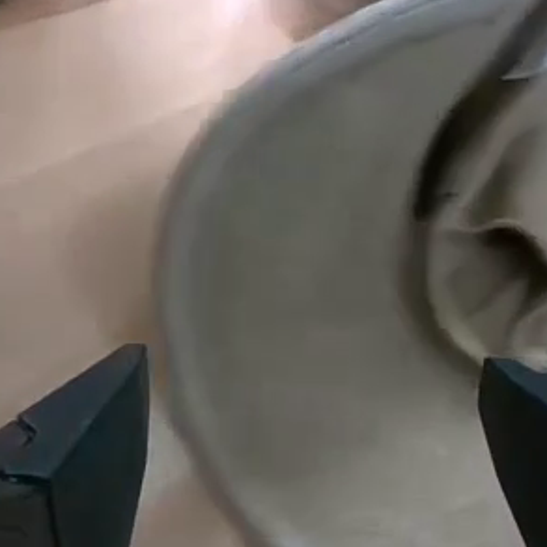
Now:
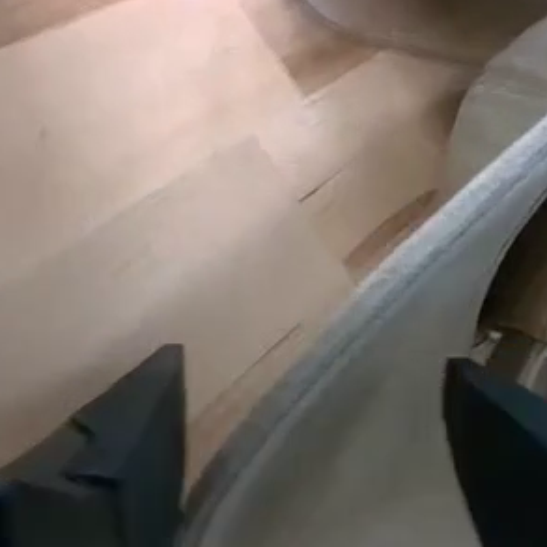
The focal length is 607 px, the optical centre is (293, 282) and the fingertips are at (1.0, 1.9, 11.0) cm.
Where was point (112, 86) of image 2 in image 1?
[165, 35]
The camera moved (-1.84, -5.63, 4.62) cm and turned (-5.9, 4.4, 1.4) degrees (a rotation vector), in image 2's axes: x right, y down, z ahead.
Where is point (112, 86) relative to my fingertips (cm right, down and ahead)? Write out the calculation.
Same point in image 1: (165, 35)
Lens distortion: small
Without the rotation = (165, 35) rotated by (5.9, -4.4, -1.4) degrees = (100, -43)
Disparity in y = -43 - 86 = -129 px
Pixels from centre = -43 - 282 = -325 px
Depth = (focal length * move down - pixels from centre * move ahead) / disparity = (607 * (-5.63) - (-325) * 4.62) / (-129) = (-3417.41 - (-1501.5)) / (-129) = -1915.91 / (-129) = 14.9 cm
Right of the camera = (x - centre x) * depth / focal length = (112 - 293) * 14.9 / 607 = -4.4 cm
Down from the camera = (y - centre y) * depth / focal length = (86 - 282) * 14.9 / 607 = -4.8 cm
Offset = (right, down, depth) - fingertips = (-4.4, -4.8, 14.9) - (1.0, 1.9, 11.0) = (-5.4, -6.7, 3.9) cm
Would the fingertips close on that exact spot? no
